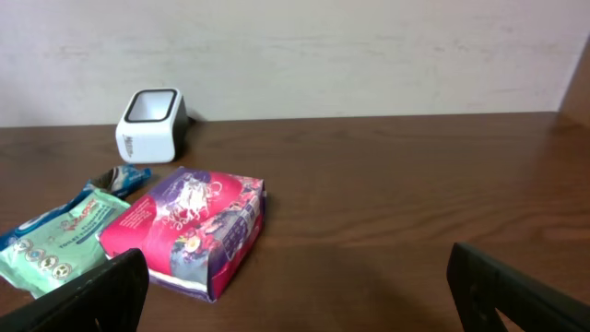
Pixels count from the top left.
Operator: How far does the hand need to go straight ahead to be even with the teal packet at column 56, row 253, in inches? Roughly is fine.
Robot: About 6 inches
Operator: To grab the teal packet at column 56, row 253, do I steer left or right?
Robot: Left
